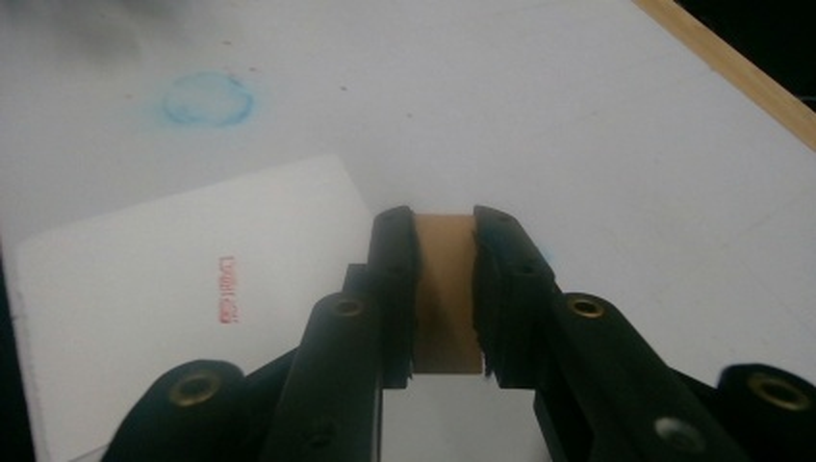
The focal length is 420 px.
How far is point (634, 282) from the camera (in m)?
0.23
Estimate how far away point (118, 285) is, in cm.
17.9
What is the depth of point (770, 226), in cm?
26.7
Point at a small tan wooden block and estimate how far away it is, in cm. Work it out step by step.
Position in the image: (445, 343)
Edges: (448, 216), (448, 372)
Span in pixels = 372 - 216 = 156 px
Real span ≈ 3.6 cm
Distance = focal length * real span / span in pixels = 420 * 3.6 / 156 = 9.7 cm
